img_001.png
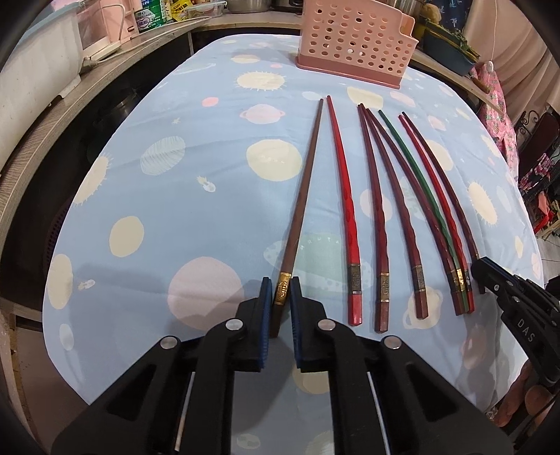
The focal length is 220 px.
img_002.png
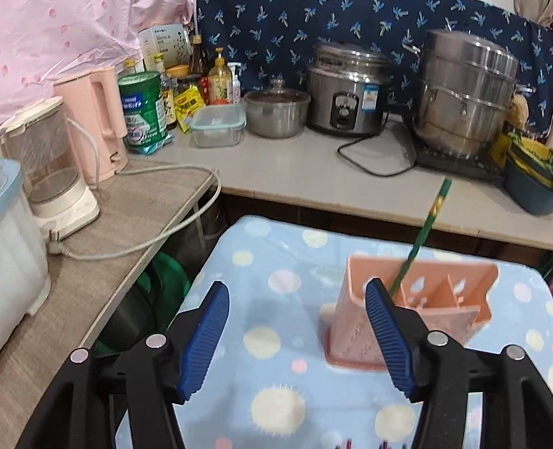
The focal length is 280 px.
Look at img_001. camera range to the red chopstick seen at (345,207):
15.5cm
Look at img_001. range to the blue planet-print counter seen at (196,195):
15.1cm
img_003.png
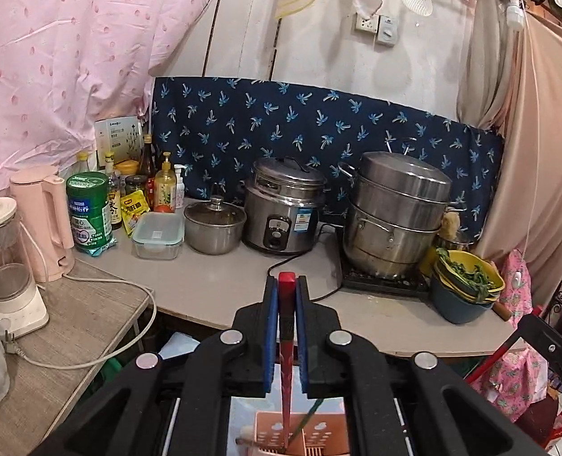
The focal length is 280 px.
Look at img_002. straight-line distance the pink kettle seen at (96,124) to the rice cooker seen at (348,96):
61.9cm
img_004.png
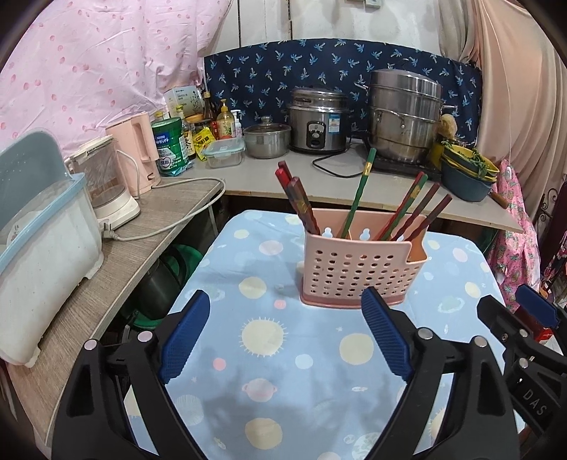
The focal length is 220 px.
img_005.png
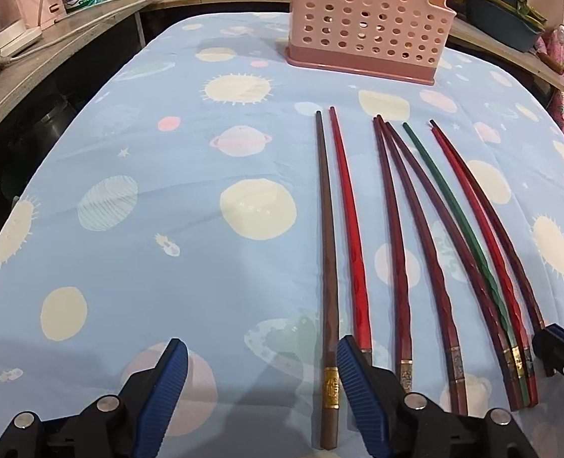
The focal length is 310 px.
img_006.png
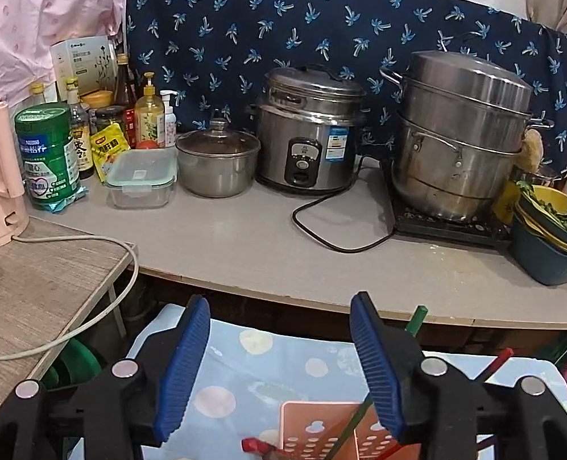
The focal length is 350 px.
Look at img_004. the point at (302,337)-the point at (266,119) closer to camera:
The point at (302,337)
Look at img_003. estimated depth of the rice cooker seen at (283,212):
77.8cm
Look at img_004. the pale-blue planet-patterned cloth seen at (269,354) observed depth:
27.0cm
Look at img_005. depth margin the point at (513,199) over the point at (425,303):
5.8cm
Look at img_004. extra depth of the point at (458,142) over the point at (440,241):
19.0cm
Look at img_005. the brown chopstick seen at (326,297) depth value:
15.7cm
